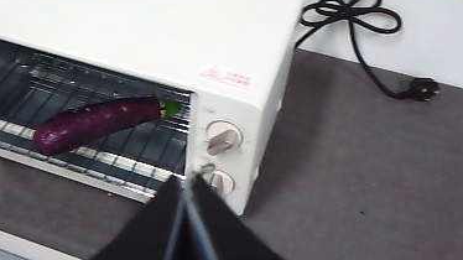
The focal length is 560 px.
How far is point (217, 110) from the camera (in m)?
0.533
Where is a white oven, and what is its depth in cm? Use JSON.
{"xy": [71, 24], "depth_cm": 59.2}
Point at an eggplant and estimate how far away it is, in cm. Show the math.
Position in the image: (71, 129)
Opposite edges: (34, 141), (158, 99)
Span in pixels = √((158 - 34)² + (141 - 99)²) = 131 px
True span ≈ 14.8 cm
Distance = focal length · true span / span in pixels = 560 · 14.8 / 131 = 63.3 cm
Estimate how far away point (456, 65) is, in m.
0.844
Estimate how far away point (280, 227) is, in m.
0.655
